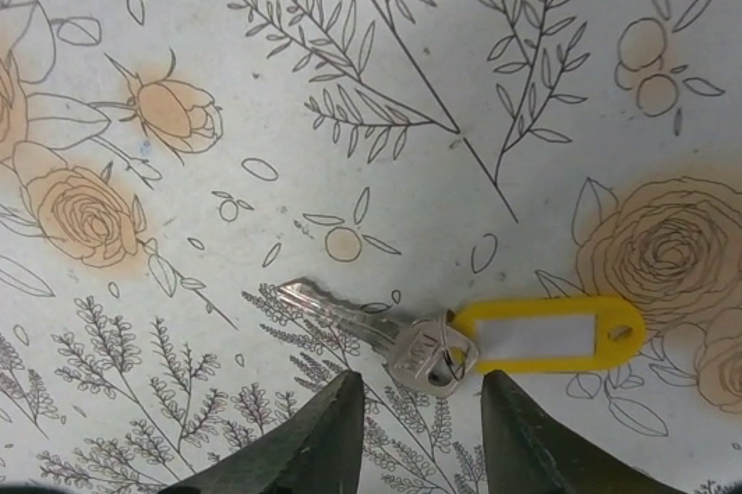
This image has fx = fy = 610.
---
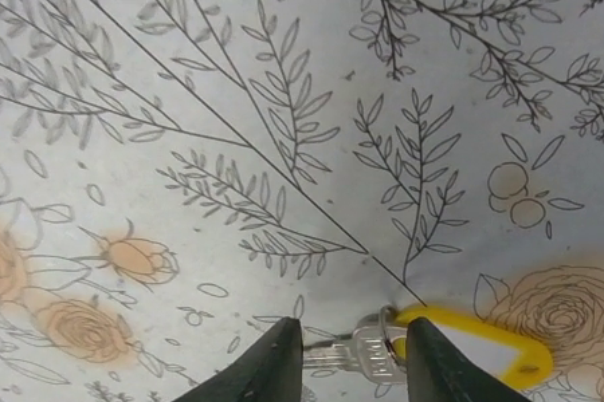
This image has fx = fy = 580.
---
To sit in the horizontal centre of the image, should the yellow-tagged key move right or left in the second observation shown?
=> left
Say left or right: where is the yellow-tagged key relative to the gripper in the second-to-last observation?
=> right
